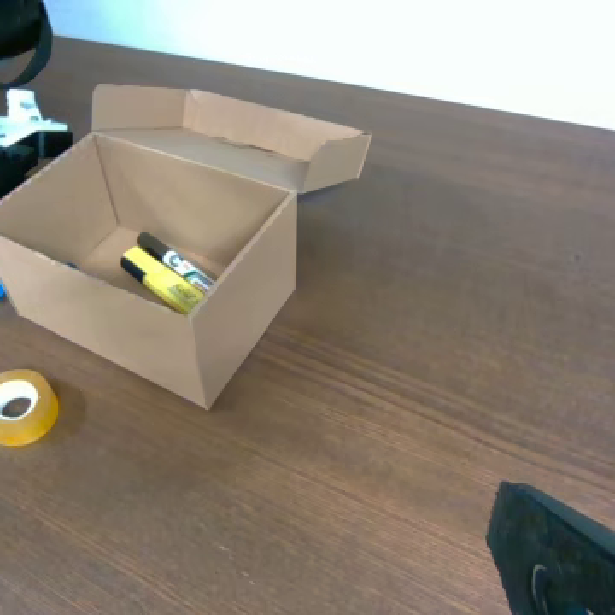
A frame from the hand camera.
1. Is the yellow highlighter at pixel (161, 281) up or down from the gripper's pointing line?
Move down.
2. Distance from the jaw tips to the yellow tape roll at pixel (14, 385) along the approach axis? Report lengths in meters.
0.271 m or so.
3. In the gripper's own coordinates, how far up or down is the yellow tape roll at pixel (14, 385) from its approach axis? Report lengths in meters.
The gripper should go 0.150 m down.
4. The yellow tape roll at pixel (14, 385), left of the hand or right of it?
Confirmed: left.
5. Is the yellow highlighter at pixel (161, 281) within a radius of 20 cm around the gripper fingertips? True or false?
False
